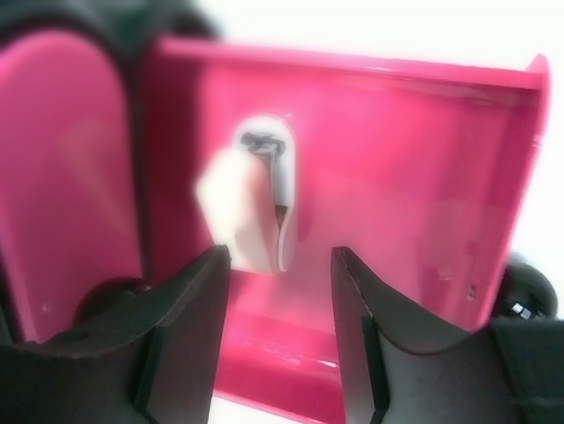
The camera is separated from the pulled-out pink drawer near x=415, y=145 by 17.3 cm.
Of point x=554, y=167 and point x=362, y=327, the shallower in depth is point x=362, y=327.
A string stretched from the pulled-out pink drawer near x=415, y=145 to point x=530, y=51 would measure 5.1 cm.
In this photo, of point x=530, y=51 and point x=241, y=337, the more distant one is point x=241, y=337.
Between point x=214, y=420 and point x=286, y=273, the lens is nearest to point x=286, y=273.
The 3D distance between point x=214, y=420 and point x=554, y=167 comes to 26.6 cm.
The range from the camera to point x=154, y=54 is 15.4 cm.
